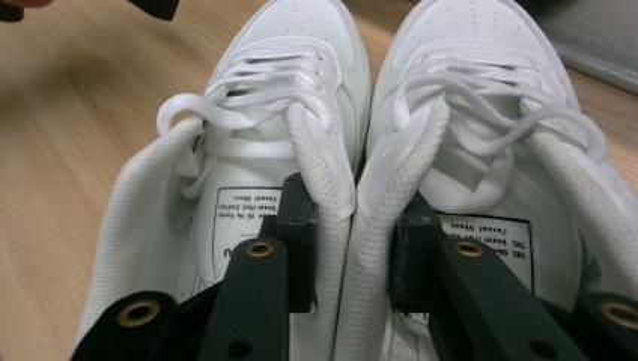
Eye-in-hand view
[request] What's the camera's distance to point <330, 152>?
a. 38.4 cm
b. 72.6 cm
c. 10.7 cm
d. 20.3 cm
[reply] c.
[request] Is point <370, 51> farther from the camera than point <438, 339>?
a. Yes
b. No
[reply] a.
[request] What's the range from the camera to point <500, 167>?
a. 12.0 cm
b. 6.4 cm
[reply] a.
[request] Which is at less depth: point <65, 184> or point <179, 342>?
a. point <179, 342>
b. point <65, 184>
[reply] a.
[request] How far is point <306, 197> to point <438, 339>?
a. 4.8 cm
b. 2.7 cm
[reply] a.
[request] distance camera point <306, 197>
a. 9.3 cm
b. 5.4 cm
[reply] a.
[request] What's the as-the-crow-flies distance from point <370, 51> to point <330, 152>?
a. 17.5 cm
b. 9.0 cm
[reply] a.
